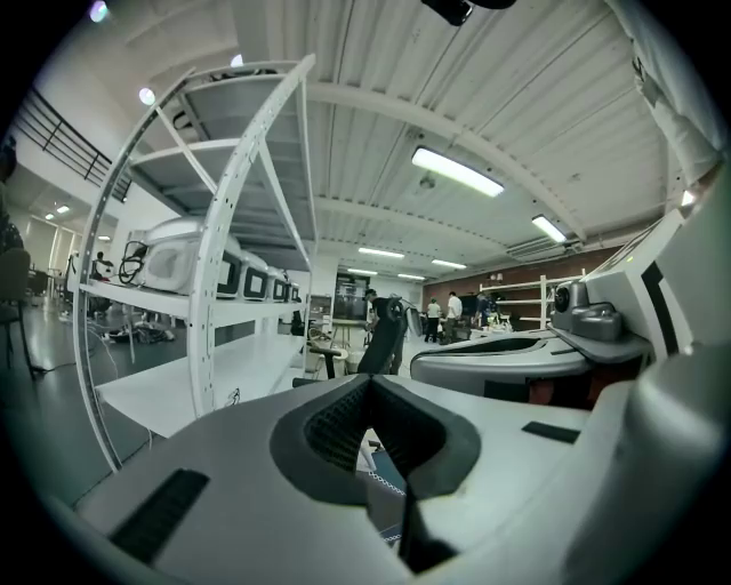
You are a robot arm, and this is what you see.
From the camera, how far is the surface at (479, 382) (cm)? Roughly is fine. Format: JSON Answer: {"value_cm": 7}
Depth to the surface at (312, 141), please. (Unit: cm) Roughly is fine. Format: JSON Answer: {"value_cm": 164}
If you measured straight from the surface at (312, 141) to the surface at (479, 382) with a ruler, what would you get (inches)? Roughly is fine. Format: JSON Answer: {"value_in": 99}
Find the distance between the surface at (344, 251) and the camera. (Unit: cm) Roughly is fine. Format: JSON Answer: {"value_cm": 493}
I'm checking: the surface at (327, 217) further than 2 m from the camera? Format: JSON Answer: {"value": true}
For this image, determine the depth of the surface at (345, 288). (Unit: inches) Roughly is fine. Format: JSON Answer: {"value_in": 204}
